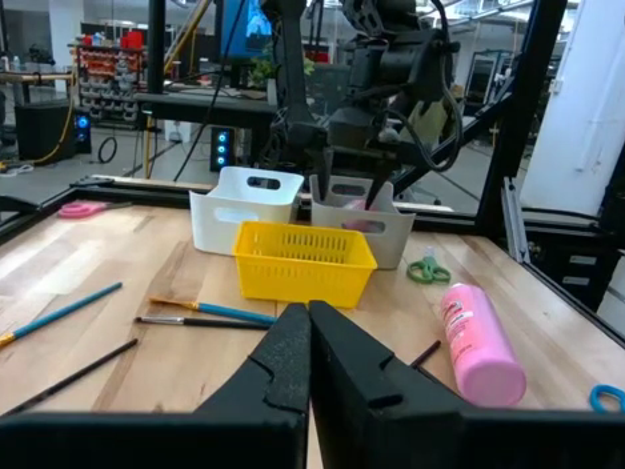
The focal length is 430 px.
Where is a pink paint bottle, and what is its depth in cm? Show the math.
Pixel: (488, 368)
Opposite edges: (452, 360), (505, 335)
Size in the image = √((505 − 452)² + (360 − 335)²) = 59 px
True size ≈ 4.8 cm
Distance from the camera = focal length × true size ÷ size in the image = 430 × 4.8 ÷ 59 = 35.0 cm
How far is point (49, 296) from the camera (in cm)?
44.1
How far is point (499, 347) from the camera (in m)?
0.336
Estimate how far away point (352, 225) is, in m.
0.547
